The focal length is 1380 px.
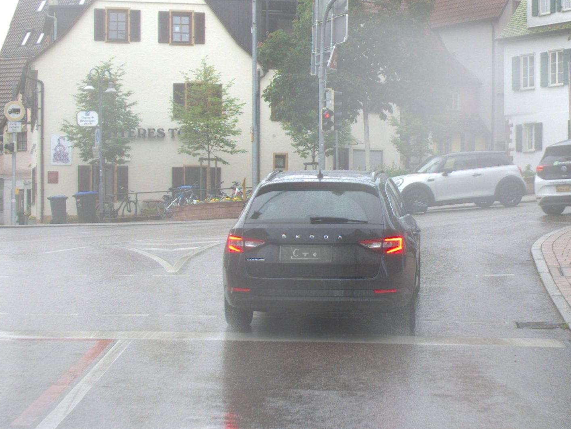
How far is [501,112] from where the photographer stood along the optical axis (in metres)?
75.8

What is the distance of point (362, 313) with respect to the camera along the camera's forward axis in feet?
38.3

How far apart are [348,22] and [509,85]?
41.0 metres

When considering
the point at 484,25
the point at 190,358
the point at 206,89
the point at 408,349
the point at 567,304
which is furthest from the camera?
the point at 484,25

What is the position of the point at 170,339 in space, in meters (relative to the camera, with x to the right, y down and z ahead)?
(-1.02, 1.11, 12.32)

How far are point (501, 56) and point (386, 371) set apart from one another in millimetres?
66653

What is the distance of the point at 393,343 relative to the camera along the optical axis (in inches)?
478

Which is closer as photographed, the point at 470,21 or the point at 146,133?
the point at 146,133

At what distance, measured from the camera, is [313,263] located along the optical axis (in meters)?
11.7

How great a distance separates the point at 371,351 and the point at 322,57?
85.1 feet

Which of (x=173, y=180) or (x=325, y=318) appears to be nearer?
(x=325, y=318)

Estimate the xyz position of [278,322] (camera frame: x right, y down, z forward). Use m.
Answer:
(-0.06, 0.91, 11.79)

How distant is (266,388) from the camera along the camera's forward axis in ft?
38.5

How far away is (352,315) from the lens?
11.7m

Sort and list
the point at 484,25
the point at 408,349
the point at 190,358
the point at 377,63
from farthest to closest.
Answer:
the point at 484,25, the point at 377,63, the point at 408,349, the point at 190,358

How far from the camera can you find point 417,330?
12111 mm

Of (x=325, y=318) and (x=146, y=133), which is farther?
(x=146, y=133)

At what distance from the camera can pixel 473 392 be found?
9899 mm

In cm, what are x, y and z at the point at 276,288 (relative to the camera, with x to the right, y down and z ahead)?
(-8, 62, 1168)

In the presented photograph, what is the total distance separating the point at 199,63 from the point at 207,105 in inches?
118

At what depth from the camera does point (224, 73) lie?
180ft

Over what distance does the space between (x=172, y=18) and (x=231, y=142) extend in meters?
5.91

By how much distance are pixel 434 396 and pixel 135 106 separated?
4266cm
